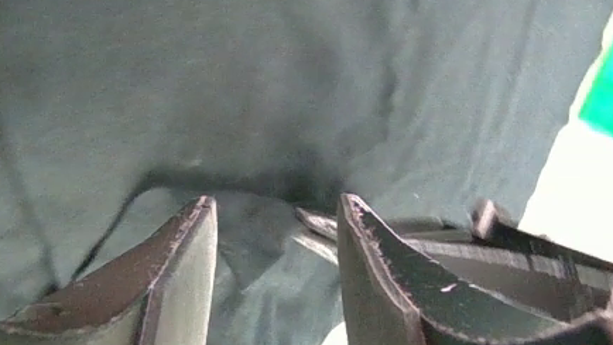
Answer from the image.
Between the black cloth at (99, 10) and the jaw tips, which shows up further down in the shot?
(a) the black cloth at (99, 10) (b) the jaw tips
b

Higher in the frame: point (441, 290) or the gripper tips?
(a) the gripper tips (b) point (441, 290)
a

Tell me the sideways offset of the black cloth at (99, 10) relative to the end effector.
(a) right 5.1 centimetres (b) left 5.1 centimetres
b

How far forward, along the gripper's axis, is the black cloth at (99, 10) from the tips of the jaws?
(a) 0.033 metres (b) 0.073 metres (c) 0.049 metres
c

